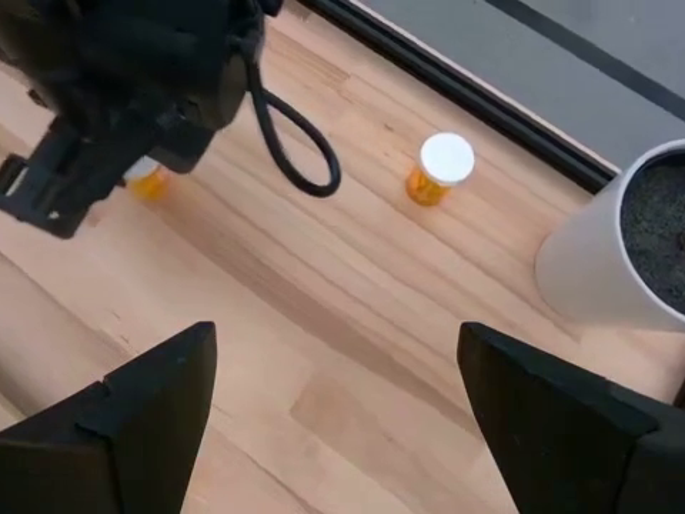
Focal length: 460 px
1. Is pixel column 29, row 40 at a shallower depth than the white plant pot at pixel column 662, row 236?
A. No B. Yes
B
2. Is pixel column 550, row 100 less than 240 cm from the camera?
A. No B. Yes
B
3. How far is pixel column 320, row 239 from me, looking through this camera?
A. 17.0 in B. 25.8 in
A
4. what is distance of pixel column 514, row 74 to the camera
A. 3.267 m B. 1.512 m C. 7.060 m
B
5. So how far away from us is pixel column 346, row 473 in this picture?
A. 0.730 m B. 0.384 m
B
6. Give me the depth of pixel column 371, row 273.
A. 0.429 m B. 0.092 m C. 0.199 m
A
